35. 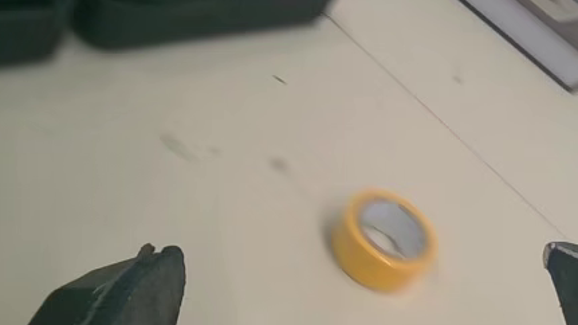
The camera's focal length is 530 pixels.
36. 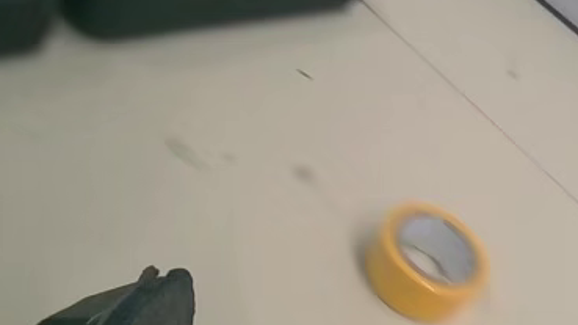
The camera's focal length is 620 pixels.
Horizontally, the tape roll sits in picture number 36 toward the right.
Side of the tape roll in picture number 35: right.
